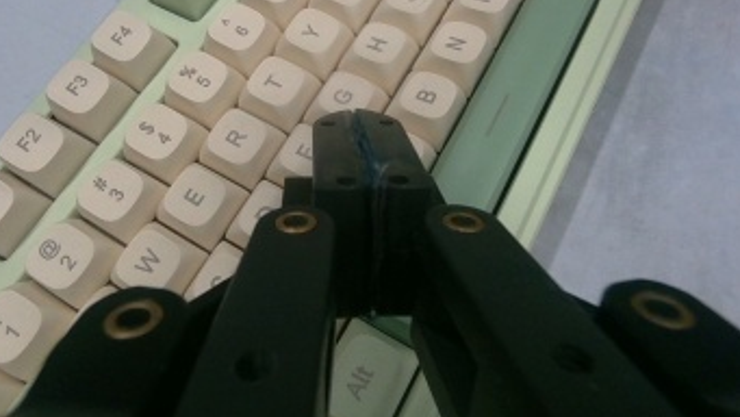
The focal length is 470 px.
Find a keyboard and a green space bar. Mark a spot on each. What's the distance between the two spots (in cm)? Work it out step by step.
Keyboard: at (443, 24), depth ≈ 13.5 cm
Green space bar: at (482, 153), depth ≈ 11.5 cm
Difference in the image plane ≈ 3.8 cm
Depth difference = 13.5 − 11.5 = 2.0 cm
Distance = √(difference in the image plane² + depth difference²) = √(3.8² + 2.0²) = 4.3 cm
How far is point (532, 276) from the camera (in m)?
0.065
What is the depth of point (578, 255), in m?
0.130
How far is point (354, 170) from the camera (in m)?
0.089
